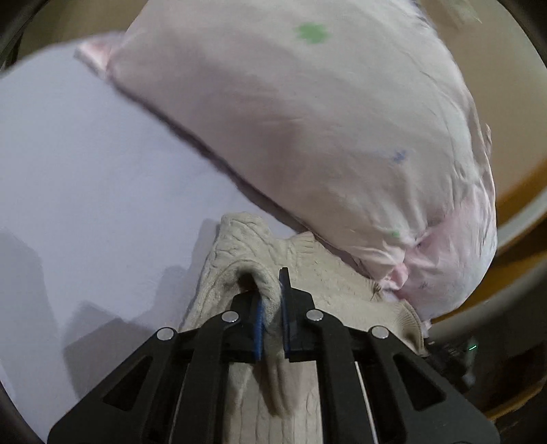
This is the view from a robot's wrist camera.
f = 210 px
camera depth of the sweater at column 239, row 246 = 134 millimeters.
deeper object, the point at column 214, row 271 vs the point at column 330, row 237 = The point at column 330, row 237.
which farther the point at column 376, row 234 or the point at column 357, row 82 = The point at column 376, row 234.
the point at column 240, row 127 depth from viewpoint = 175 millimeters.
